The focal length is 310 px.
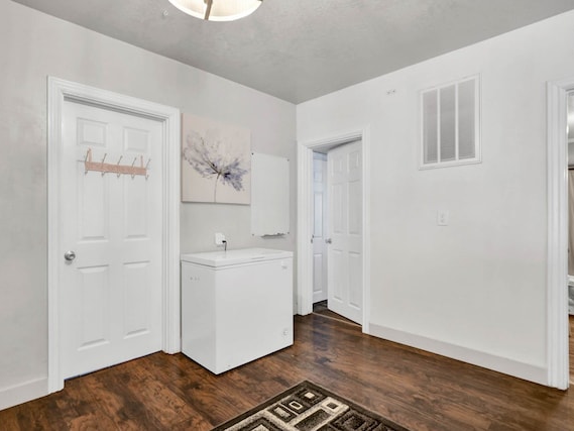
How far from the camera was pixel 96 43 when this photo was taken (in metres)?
2.22

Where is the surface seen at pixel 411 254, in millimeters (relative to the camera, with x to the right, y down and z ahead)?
(1110, 353, 2856)

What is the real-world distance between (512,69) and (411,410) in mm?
2457

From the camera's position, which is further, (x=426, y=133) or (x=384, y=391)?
(x=426, y=133)

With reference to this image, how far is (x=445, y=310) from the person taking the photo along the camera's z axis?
2666 mm

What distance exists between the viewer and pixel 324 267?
443 centimetres

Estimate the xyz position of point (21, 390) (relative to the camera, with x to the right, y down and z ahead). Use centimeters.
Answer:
(-166, 109, 188)

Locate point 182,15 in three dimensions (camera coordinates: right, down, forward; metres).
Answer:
(-0.71, -1.34, 2.06)

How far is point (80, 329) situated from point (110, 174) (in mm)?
1186

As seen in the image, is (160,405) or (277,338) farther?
(277,338)

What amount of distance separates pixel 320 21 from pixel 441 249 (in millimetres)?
2022

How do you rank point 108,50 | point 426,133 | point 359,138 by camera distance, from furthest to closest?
point 359,138
point 426,133
point 108,50

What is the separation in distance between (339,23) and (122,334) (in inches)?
113

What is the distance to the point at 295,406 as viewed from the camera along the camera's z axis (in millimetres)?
1898

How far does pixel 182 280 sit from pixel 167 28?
195 cm

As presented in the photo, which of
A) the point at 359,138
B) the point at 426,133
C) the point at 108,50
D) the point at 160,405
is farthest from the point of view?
the point at 359,138

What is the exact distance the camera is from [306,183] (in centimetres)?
376

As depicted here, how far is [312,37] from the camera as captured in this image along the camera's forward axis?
238 centimetres

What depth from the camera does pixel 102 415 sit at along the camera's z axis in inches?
70.1

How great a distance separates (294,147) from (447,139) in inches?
66.4

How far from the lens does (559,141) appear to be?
217 cm

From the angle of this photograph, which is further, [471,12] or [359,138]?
[359,138]

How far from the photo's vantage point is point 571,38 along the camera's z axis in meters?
2.16
